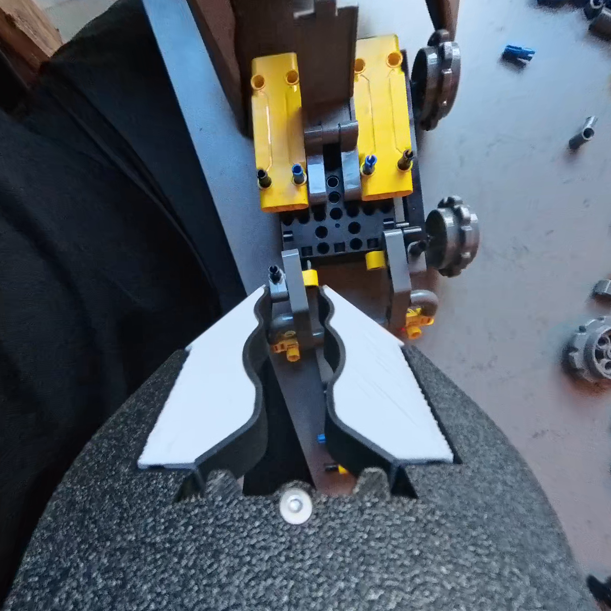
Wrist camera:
distance camera the spot at pixel column 265, row 269
17.4 cm
Straight-line distance, the spot at pixel column 529, row 170 to the loose grey wheel hub at column 605, row 349?
11.0 cm
Camera distance of the spot at pixel column 529, row 170?
17.9 cm
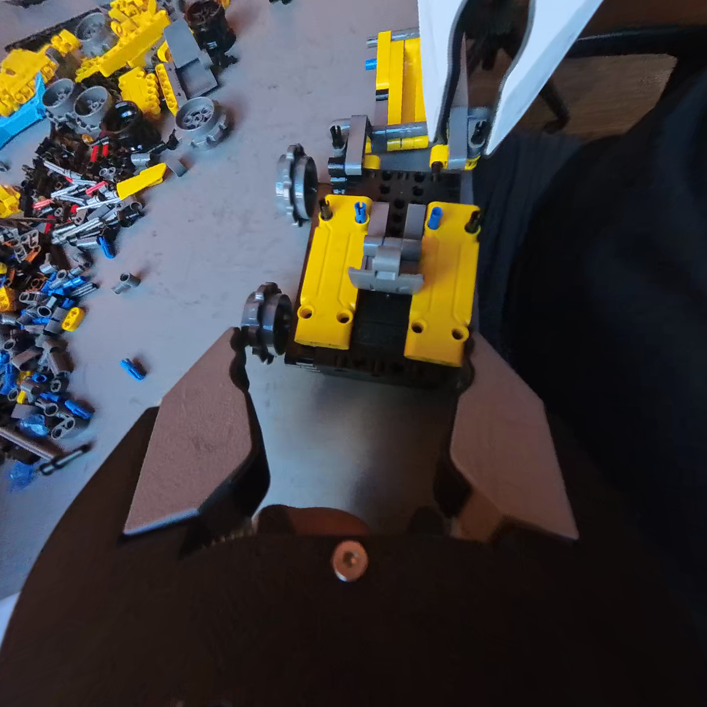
distance camera the blue pin at column 132, row 369
17.1 cm
Straight-line distance, the blue pin at column 132, row 369 to the grey beam at column 459, row 134?
21.3 cm
Camera distance of the grey beam at column 459, row 134?
14.0 cm
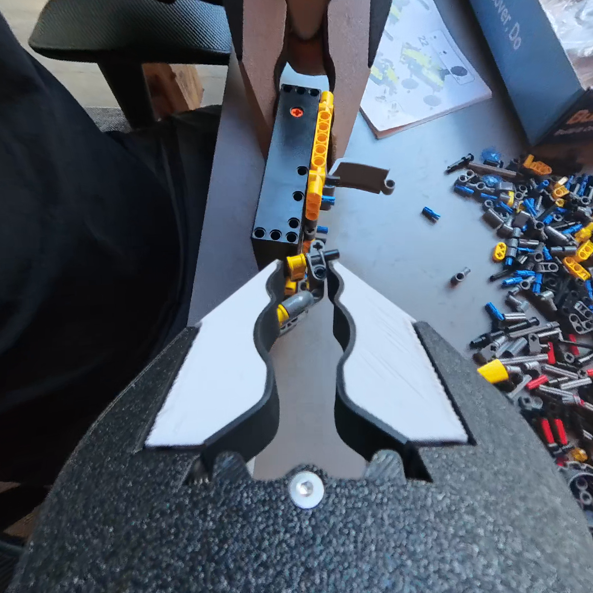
distance camera the assembly at column 288, row 169
16.5 cm
Straight-line distance, the dark box at column 514, row 32 to the assembly at column 288, row 169?
27.3 cm
Camera distance of the spot at pixel column 19, row 52?
21.5 cm
